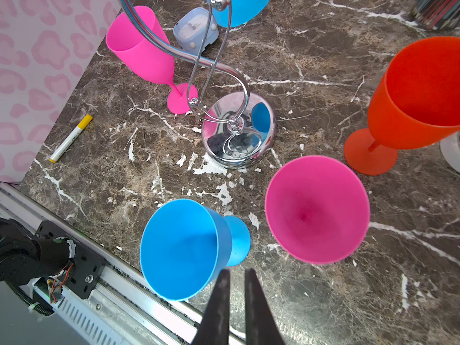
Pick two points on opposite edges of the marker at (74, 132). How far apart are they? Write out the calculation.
Real size ≈ 13.9 cm
Endpoints: (51, 161), (90, 115)
Apparent size = √((90 − 51)² + (161 − 115)²) = 60 px
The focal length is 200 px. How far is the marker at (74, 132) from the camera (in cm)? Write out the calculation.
Distance from the camera = focal length × real size / apparent size = 200 × 13.9 / 60 = 46.3 cm
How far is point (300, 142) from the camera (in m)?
0.358
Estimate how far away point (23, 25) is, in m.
0.494
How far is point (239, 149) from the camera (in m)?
0.362
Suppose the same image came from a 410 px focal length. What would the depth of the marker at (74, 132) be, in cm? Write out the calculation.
Distance from the camera = focal length × real size / apparent size = 410 × 13.9 / 60 = 95.0 cm
